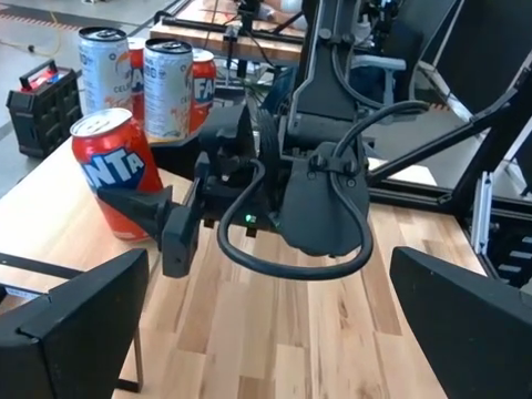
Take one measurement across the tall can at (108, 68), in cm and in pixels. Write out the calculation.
Physical size: about 5.3 cm
Edges: (83, 71), (129, 67)
Apparent size = sqrt((129 - 83)^2 + (71 - 67)^2) = 46 px
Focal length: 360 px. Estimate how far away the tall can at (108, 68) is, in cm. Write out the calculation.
Depth = focal length * physical size / apparent size = 360 * 5.3 / 46 = 41.5 cm
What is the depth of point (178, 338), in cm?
45.8
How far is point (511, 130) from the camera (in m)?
0.623
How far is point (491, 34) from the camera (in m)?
3.353
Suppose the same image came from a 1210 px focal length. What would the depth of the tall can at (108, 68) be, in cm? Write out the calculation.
Depth = focal length * physical size / apparent size = 1210 * 5.3 / 46 = 139.4 cm
